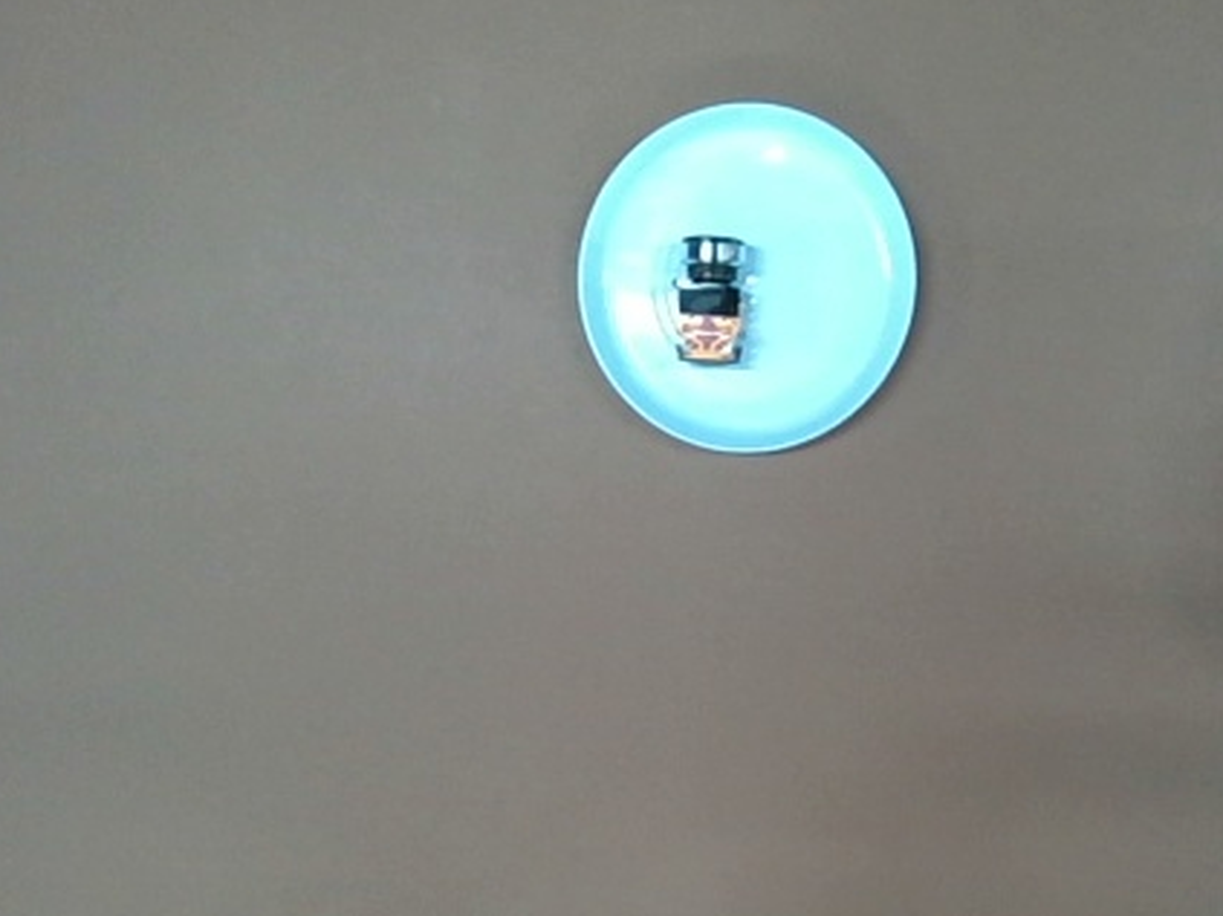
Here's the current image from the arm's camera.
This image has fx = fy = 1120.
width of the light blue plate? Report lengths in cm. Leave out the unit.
18.6
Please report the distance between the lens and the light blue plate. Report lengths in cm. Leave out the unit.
61.5
